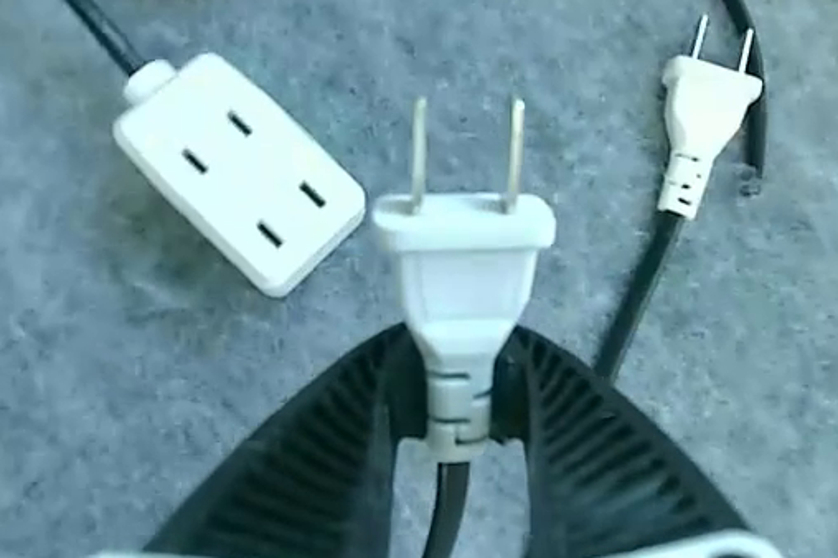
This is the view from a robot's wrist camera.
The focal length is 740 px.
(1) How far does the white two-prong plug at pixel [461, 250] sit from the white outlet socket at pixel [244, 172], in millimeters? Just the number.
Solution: 73
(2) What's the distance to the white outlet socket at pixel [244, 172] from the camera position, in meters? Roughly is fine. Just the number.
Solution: 0.16
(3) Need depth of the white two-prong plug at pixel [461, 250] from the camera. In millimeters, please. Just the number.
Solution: 106
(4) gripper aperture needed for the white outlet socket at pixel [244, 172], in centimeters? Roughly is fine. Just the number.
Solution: 3
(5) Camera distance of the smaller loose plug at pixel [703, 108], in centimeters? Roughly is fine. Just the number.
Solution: 19
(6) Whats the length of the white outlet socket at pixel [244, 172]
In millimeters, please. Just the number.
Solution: 57
